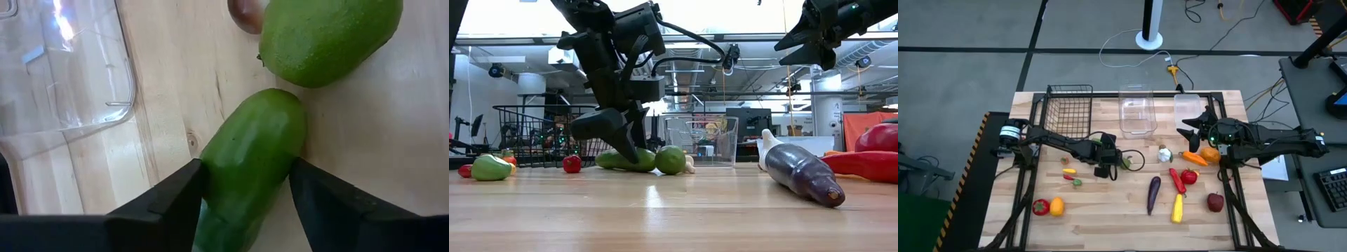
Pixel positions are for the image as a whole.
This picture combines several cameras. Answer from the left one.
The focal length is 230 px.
Question: camera to the green round fruit near (326, 35) distance pls
Use inches. Leave out the unit.
Answer: 3.0

Question: How much left-right adjustment before the fingers are lined up with the green round fruit near (326, 35)? Use inches.
Answer: right 0.9

Question: tool tip to the green cucumber near (253, 154), in tool frame
Use inches.
Answer: right 0.1 / up 0.5 / back 0.4

